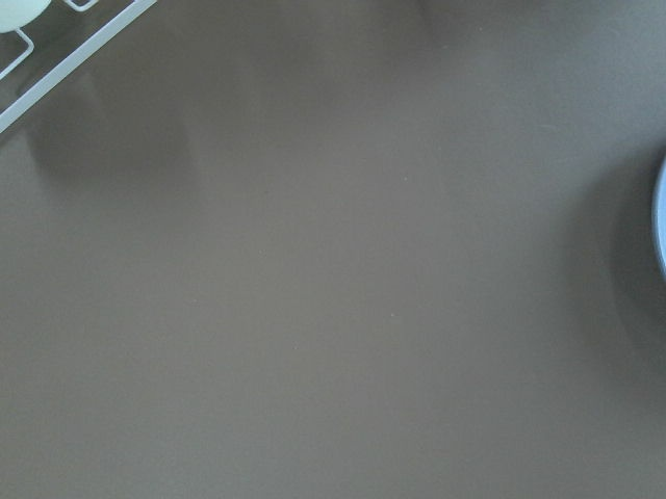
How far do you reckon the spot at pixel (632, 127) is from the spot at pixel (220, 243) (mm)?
As the crow flies, the spot at pixel (632, 127) to the spot at pixel (220, 243) is 325 mm.
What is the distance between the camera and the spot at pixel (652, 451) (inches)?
In camera coordinates, the spot at pixel (652, 451) has a depth of 14.0 in.
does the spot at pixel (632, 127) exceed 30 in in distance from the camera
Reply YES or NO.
NO
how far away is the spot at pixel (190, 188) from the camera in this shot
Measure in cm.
The distance between the lens and the spot at pixel (190, 188) is 37.1 cm.
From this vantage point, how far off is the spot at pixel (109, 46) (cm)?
The spot at pixel (109, 46) lies at roughly 37.6 cm from the camera.
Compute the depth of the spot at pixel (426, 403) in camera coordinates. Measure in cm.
Seen from the camera, the spot at pixel (426, 403) lies at a depth of 36.1 cm.
